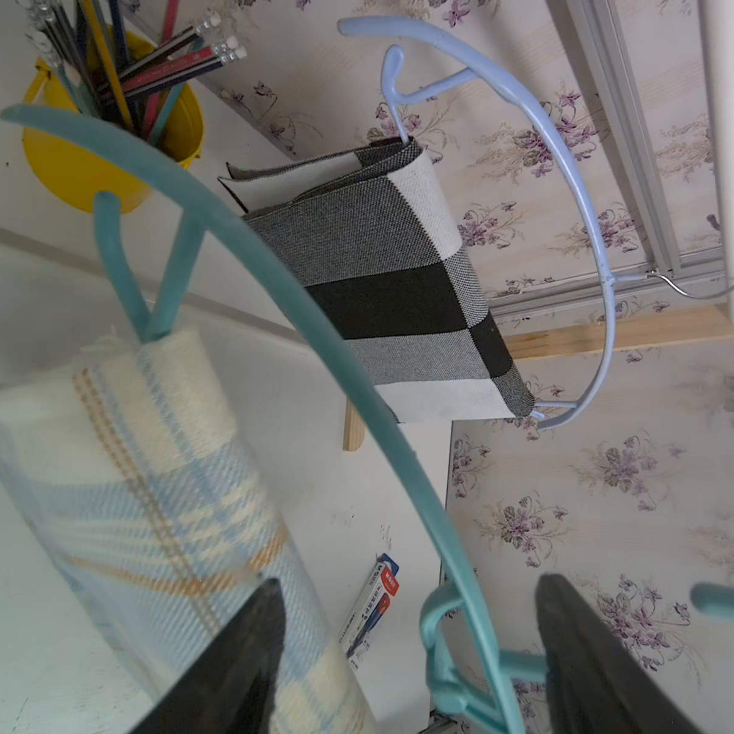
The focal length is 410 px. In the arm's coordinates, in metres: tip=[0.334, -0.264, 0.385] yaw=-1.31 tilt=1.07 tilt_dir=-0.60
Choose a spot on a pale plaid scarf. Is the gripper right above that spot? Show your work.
Pale plaid scarf: pixel (141, 484)
Spot straight below the gripper: (207, 533)
Gap right in the picture ≈ -0.017 m
Gap up in the picture ≈ 0.017 m
Picture right, in the arm's axes = (cos(yaw), sin(yaw)) = (cos(-1.31), sin(-1.31)) = (0.258, -0.966)
Picture up, in the arm's axes = (-sin(yaw), cos(yaw)) = (0.966, 0.258)
Move = gap right × picture right + gap up × picture up = -0.017 × (0.258, -0.966) + 0.017 × (0.966, 0.258) = (0.012, 0.021) m
New position = tip + move = (0.334, -0.264) + (0.012, 0.021) = (0.346, -0.243) m
Length of the move = √(0.012² + 0.021²) = 0.024 m
Lined up (within 0.02 m)? 0.024 ≥ 0.02, so no
